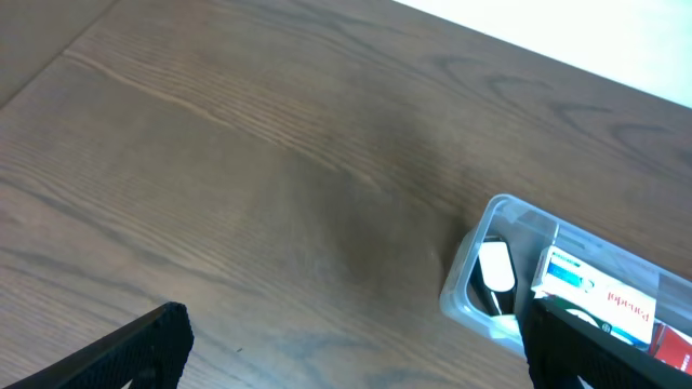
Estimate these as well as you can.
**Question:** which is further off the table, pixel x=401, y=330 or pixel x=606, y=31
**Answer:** pixel x=606, y=31

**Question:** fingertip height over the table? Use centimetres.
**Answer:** 32.2 cm

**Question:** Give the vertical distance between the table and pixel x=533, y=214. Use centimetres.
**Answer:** 9.3 cm

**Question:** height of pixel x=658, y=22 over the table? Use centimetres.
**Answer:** 10.4 cm

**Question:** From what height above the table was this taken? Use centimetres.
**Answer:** 42.3 cm

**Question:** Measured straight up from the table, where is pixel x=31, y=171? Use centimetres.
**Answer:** 0.0 cm

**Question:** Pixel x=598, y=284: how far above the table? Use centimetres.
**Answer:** 6.0 cm

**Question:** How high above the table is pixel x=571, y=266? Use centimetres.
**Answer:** 6.1 cm

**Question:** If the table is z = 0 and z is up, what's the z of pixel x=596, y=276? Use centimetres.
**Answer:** 6.0 cm

